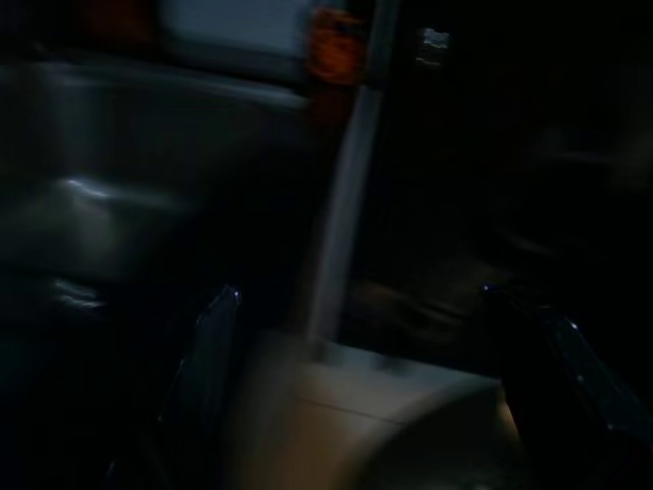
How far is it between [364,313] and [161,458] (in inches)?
31.60

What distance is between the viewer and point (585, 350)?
7.4cm

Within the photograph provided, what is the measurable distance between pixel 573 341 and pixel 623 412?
0.56 inches

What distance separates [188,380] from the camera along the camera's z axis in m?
0.074

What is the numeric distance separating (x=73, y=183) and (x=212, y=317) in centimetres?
66.2

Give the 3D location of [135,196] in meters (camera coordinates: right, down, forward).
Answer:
(-0.296, -0.076, 0.628)

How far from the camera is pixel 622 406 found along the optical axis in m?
0.065

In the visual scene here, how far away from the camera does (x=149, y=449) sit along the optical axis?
6.2 centimetres

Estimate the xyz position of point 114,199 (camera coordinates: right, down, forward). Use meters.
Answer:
(-0.328, -0.072, 0.630)

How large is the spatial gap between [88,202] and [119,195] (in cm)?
4.7

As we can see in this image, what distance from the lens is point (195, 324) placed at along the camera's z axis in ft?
0.267

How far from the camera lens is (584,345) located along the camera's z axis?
75mm

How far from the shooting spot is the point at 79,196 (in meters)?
0.624

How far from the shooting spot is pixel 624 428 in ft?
0.203

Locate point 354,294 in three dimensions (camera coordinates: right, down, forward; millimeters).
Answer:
(45, 94, 824)

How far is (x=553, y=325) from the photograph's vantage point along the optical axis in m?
0.080
